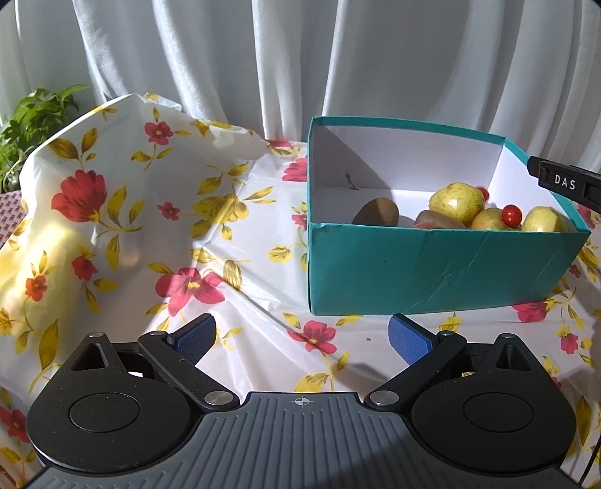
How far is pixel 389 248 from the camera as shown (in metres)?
0.182

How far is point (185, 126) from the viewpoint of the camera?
0.367m

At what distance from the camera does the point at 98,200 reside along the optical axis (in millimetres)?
274

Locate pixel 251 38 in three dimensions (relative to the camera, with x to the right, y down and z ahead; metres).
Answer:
(-0.082, -0.351, 0.370)

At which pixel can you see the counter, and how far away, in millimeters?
(263, 361), 221 millimeters

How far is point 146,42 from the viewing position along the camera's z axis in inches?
13.87

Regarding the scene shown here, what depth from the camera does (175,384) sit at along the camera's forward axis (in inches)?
2.56

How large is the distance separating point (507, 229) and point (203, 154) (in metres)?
0.410

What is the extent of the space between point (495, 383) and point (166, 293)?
29.1 centimetres

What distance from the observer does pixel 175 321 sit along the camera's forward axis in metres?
0.247

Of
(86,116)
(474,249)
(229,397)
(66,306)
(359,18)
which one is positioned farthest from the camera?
(359,18)

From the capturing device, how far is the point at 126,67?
1.234 ft

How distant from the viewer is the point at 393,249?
0.182 m

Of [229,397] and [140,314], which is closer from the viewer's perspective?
[229,397]

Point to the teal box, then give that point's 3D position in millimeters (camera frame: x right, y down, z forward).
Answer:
(432, 271), at (100, 18, 197)

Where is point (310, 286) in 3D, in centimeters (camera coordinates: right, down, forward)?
(0.8, 3.0, 22.3)

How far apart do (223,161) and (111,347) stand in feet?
1.209

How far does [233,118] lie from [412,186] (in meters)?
0.345

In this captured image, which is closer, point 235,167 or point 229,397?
point 229,397
